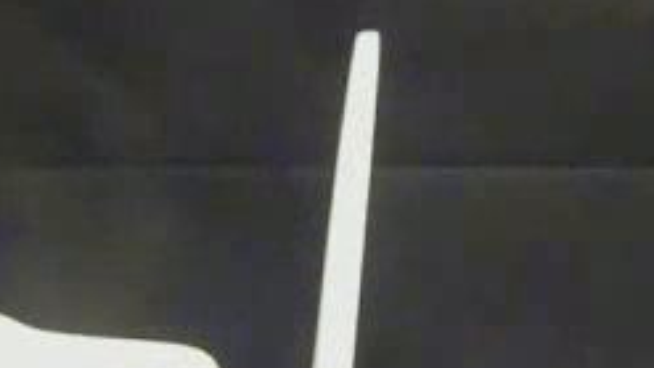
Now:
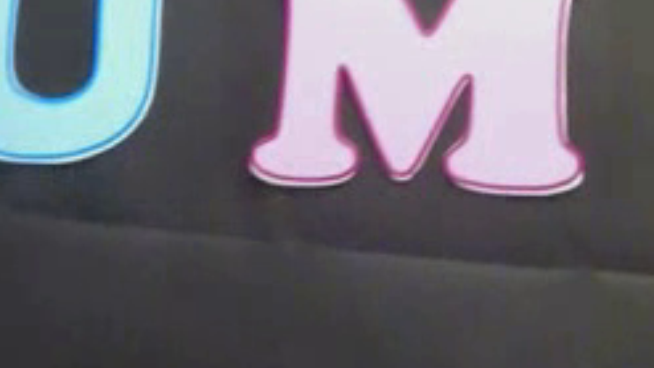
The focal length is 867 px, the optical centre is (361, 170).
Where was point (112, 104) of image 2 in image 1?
out of view
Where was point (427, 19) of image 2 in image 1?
out of view
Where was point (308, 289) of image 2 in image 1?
out of view
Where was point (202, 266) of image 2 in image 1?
out of view
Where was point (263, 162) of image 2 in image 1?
out of view
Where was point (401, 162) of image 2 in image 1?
out of view
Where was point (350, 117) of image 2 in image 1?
out of view
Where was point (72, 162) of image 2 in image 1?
out of view
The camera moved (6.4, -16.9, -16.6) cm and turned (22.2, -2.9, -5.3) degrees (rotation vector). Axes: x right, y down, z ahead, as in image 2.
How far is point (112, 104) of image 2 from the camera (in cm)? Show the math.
Match in image 1: out of view, so can't triangulate
Depth ≈ 91.5 cm
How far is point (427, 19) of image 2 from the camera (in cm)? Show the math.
Match in image 1: out of view, so can't triangulate
Depth ≈ 91.9 cm
